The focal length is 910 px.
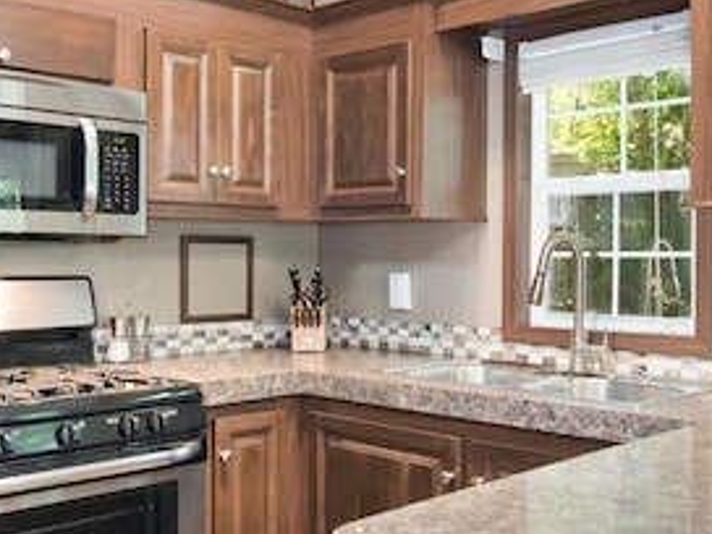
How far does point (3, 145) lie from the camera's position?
2.59 meters

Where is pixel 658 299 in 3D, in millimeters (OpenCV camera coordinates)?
(933, 100, 2763)

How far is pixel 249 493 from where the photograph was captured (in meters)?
2.77

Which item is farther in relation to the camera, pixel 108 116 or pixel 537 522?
pixel 108 116

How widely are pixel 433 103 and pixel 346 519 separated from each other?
1358 millimetres

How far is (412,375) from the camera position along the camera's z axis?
2759 mm

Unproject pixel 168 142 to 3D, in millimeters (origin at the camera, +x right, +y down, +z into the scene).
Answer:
(-602, -405, 2992)

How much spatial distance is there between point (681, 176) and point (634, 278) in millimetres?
351

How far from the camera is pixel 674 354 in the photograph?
8.60 ft

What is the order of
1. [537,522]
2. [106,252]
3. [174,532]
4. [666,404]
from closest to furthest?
[537,522], [666,404], [174,532], [106,252]

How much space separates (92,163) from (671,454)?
73.2 inches

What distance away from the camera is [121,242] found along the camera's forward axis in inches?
127

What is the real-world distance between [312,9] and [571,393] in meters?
1.74

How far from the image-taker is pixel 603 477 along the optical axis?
1334 millimetres

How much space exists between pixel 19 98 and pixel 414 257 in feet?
4.84

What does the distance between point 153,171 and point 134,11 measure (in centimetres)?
51

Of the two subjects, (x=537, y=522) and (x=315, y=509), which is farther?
(x=315, y=509)

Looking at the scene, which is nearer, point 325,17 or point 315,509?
point 315,509

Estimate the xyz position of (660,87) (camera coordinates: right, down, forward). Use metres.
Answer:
(0.95, -0.56, 2.78)

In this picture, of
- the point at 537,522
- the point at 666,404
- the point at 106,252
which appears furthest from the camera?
the point at 106,252

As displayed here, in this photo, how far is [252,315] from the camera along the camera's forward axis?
359 cm

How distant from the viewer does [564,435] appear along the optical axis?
2.16 metres

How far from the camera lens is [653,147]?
2.80 metres
